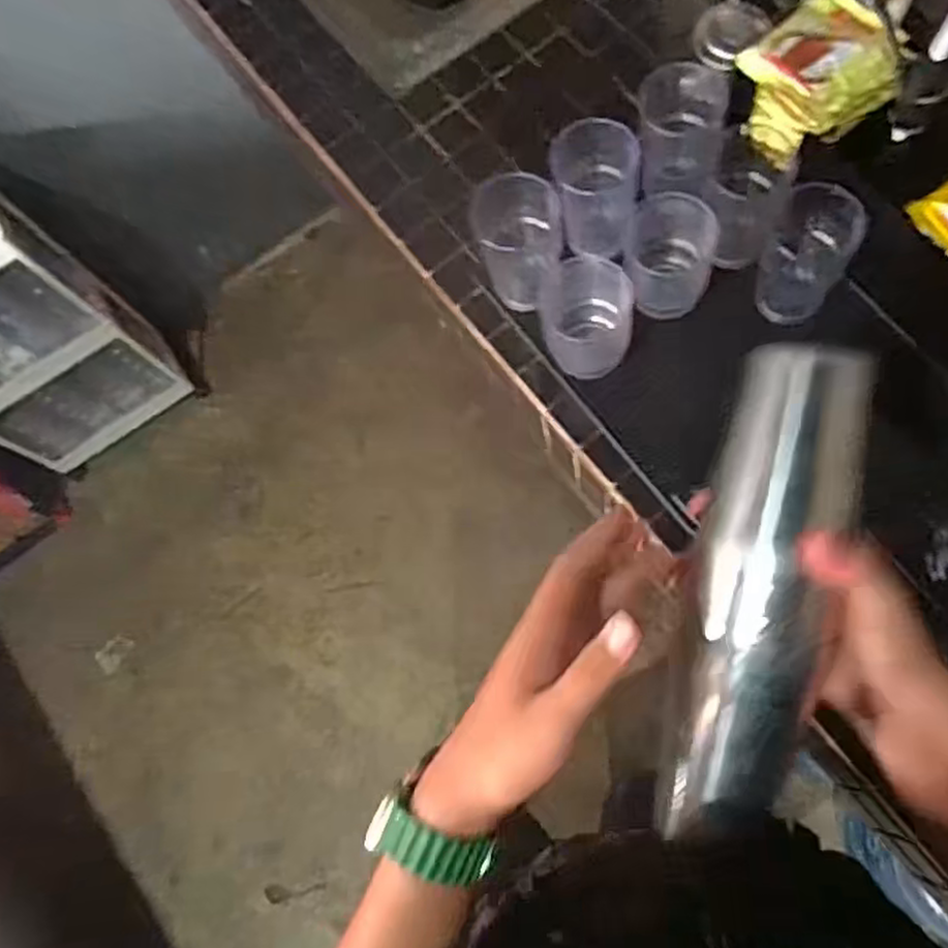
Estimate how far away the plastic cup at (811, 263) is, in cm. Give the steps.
Endpoints: (842, 186), (773, 324)
Actual size ≈ 14.3 cm
Apparent size = √((842 - 773)² + (324 - 186)²) = 154 px
Focal length ≈ 730 px
Depth = focal length × actual size / apparent size = 730 × 14.3 / 154 = 67.8 cm
